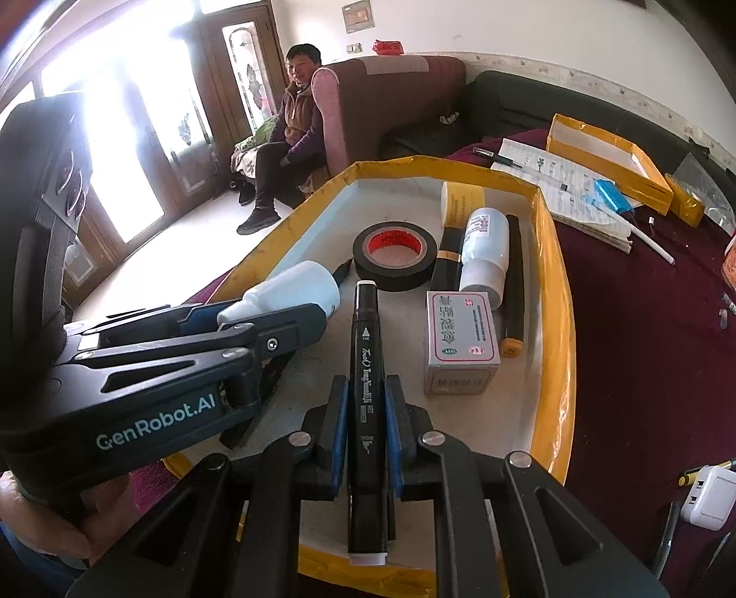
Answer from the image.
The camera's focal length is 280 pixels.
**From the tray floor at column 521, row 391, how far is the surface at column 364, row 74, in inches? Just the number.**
51.0

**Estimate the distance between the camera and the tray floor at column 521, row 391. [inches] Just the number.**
5.4

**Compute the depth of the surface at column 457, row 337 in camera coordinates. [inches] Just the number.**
5.0

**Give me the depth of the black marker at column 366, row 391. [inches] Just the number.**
4.4

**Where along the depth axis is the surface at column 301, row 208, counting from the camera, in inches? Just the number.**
8.3

